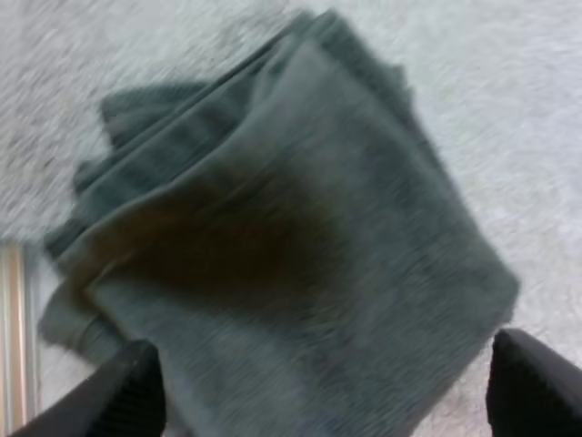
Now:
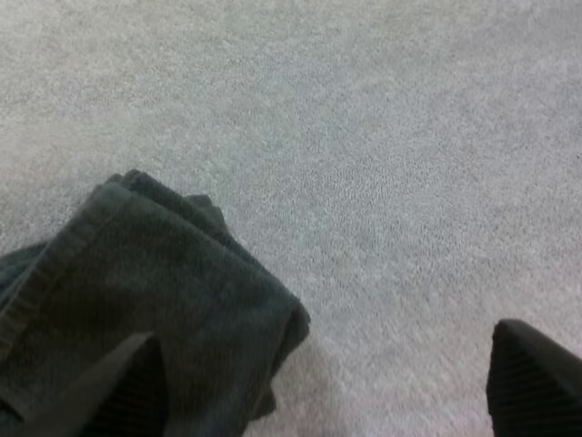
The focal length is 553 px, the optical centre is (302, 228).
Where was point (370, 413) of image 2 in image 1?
hidden
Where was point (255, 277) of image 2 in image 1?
[470, 229]
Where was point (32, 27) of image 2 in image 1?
out of view
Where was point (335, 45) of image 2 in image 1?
out of view
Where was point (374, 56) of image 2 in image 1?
out of view
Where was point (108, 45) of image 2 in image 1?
out of view
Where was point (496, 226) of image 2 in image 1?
out of view
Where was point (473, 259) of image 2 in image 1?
out of view
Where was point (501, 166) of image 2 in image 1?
out of view
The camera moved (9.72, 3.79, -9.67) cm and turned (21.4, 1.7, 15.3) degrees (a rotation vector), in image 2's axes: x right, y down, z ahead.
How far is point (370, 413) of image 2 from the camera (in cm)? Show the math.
Match in image 1: hidden, so can't triangulate
Estimated depth ~ 35.6 cm
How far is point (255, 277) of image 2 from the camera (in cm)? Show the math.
Match in image 1: (470, 229)
Lens distortion: small
With the camera's turn undone = (470, 229) rotated by (-21.4, -1.7, -15.3) degrees = (484, 396)
Disparity in x = 484 - 255 = 229 px
Pixels from centre = 484 - 302 = 182 px
Depth = (focal length * move right - pixels from centre * move ahead) / disparity = (553 * 9.72 - 182 * (-9.67)) / 229 = (5375.16 - (-1759.94)) / 229 = 7135.1 / 229 = 31.2 cm
